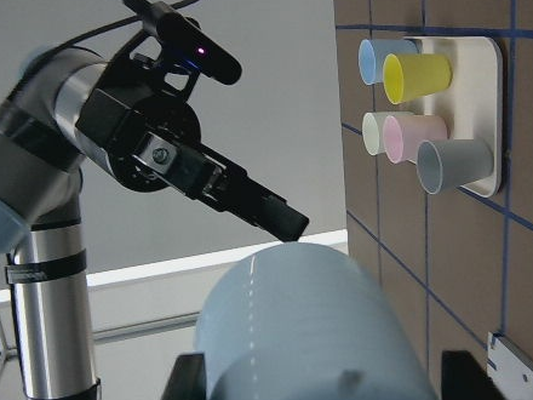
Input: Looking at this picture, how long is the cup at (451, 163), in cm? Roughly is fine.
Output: 11 centimetres.
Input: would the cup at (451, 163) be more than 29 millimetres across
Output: Yes.
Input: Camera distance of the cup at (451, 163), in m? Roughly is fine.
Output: 0.75 metres.
